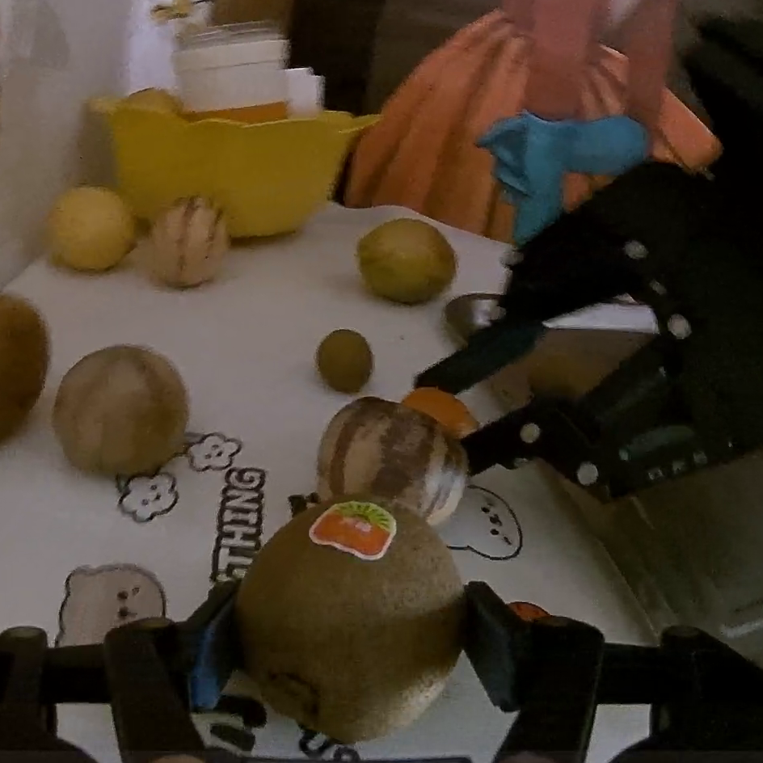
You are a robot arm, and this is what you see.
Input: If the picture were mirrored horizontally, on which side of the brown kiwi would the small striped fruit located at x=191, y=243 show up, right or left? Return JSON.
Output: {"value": "right"}
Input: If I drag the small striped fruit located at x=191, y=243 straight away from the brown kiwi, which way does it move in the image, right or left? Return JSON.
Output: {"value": "left"}
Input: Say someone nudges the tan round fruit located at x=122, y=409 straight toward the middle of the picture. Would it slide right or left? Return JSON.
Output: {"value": "right"}
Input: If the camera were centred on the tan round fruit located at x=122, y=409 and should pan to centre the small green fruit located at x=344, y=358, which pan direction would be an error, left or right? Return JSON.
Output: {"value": "left"}
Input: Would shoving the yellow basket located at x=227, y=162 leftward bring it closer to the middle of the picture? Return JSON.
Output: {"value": "no"}
